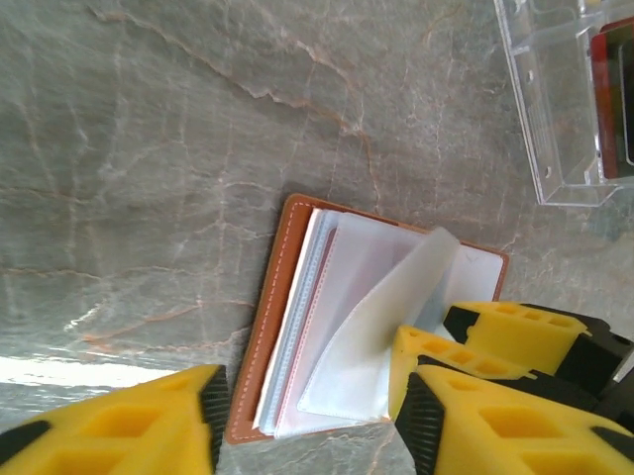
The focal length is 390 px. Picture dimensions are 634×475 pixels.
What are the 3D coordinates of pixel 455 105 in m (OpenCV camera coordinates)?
(0.069, -0.064, 0.188)

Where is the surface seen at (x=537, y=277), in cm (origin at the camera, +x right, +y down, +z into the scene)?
(15.4, 2.7, 26.5)

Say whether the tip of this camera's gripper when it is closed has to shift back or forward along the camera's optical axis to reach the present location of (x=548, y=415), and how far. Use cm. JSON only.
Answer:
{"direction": "back", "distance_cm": 2.8}

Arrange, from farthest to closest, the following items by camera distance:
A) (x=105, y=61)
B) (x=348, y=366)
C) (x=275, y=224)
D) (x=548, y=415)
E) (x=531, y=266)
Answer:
(x=531, y=266) → (x=348, y=366) → (x=275, y=224) → (x=105, y=61) → (x=548, y=415)

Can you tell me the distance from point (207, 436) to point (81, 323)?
6.8 centimetres

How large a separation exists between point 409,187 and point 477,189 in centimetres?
5.2

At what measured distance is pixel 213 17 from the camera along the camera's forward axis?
0.404ft

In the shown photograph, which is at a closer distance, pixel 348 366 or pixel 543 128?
pixel 348 366

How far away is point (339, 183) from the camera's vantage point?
162 millimetres

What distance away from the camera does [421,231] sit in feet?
0.63

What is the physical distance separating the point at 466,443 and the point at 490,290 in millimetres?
187

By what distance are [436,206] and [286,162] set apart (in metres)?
0.09

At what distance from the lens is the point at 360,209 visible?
171 millimetres

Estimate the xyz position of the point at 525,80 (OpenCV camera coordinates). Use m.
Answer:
(0.116, -0.086, 0.209)

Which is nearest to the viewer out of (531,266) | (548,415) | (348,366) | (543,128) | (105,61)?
(548,415)

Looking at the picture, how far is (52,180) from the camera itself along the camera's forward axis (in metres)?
0.11

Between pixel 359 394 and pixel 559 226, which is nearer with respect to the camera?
pixel 359 394

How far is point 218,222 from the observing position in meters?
0.14

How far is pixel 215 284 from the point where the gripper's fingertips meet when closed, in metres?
0.06

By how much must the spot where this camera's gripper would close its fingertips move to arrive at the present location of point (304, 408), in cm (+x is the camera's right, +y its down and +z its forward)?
(-0.4, 3.8, 7.2)

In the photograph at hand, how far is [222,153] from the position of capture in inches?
5.28

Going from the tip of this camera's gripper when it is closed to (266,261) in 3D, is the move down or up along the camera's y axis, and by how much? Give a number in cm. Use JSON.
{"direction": "up", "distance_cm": 2.6}

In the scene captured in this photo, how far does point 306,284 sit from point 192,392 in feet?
0.28

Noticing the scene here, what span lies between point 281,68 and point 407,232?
0.298ft

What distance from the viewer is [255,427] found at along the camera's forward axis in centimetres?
15.7

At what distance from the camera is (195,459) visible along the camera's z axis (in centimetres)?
7.2

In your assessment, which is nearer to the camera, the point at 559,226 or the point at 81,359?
the point at 81,359
